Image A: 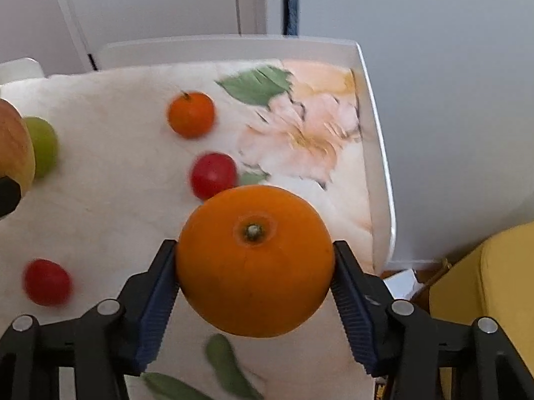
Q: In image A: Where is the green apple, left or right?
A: left
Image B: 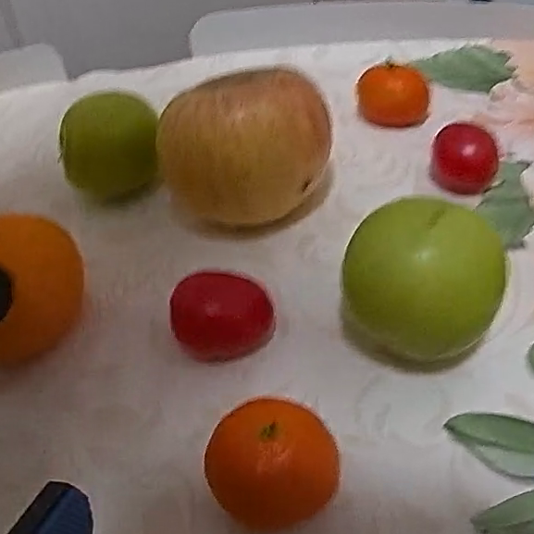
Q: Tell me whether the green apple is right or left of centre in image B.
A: right
